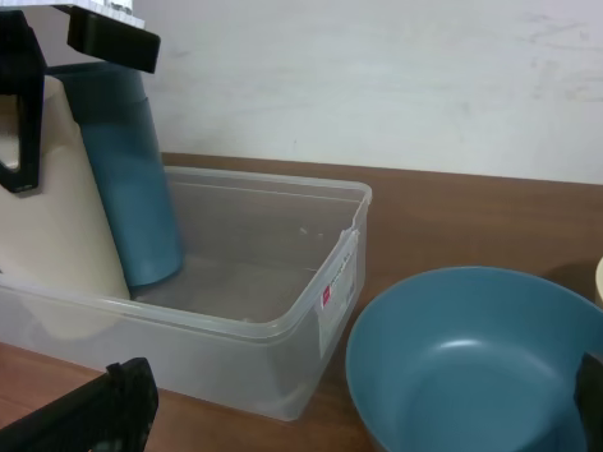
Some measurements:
Compared with the jaws, the blue cup near (136, 180) is off to the left.
Relative to the end effector, the cream cup near (46, 206) falls on the left.
Moving straight along its axis, the tool tip reaches the level of the cream cup near (46, 206) after 18 centimetres.
Along where the gripper points, the separation between its tips and the blue cup near (136, 180) is 26 centimetres.
